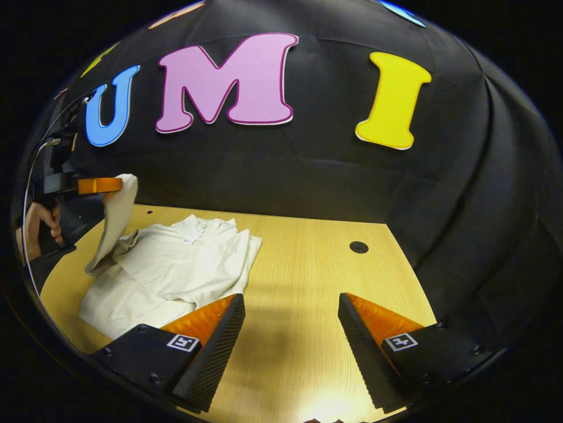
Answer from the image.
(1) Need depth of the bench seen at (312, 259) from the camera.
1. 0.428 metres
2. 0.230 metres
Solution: 1
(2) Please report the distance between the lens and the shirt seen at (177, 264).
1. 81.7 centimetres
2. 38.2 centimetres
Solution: 2
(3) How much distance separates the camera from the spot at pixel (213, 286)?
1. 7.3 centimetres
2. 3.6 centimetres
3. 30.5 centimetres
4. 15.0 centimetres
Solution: 3
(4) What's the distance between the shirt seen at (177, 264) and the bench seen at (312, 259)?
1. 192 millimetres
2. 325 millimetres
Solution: 2
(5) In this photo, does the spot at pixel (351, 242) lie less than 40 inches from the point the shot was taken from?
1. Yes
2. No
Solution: 1
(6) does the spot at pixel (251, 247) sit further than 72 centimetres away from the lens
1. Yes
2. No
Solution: 2
